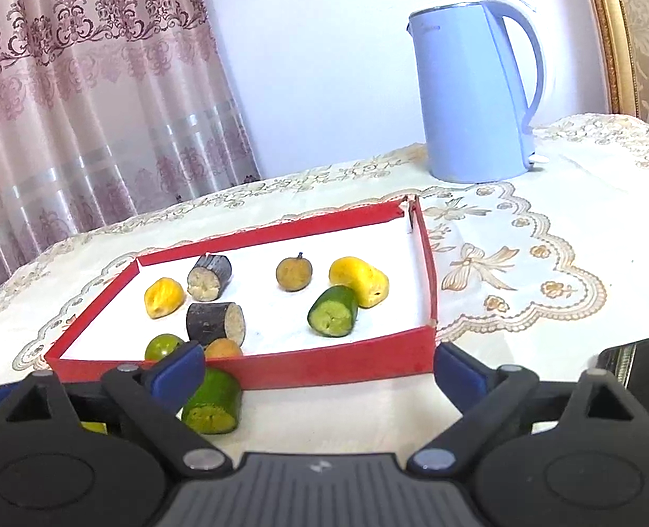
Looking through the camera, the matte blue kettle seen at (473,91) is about 41.6 centimeters away.
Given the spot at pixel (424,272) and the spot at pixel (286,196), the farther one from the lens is the spot at pixel (286,196).
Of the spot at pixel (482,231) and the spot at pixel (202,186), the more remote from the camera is the spot at pixel (202,186).
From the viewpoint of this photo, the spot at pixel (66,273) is 58.0 centimeters away.
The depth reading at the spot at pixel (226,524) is 4.3 centimeters.
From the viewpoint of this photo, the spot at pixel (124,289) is 39.8 centimeters away.
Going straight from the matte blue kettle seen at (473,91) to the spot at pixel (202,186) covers 113.9 centimeters.
